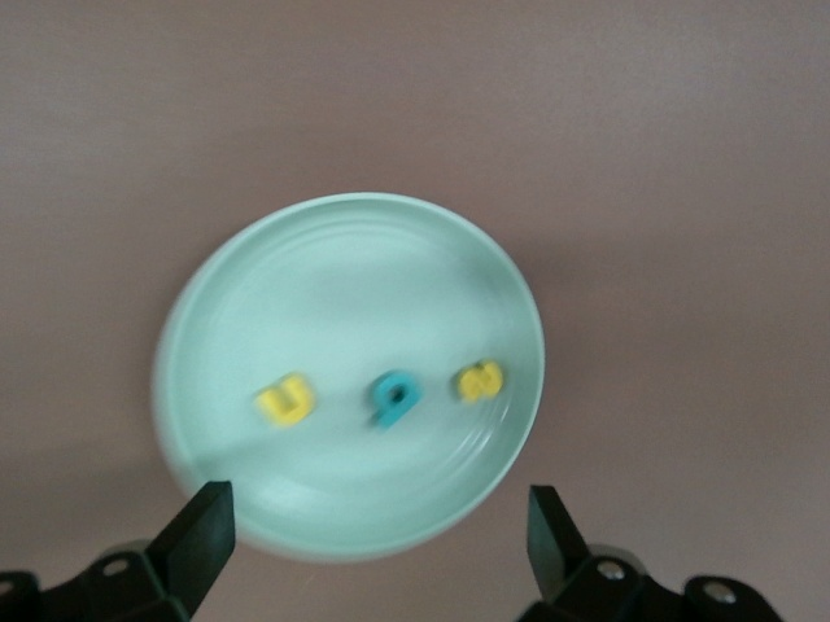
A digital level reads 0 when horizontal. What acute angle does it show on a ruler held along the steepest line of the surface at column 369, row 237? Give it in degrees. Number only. 19
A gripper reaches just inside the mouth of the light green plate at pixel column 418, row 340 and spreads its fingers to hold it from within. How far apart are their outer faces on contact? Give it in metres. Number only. 0.192
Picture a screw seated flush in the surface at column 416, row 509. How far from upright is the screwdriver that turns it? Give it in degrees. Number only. 31
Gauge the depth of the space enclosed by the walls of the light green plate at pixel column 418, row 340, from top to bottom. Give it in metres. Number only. 0.022
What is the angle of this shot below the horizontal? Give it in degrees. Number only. 71
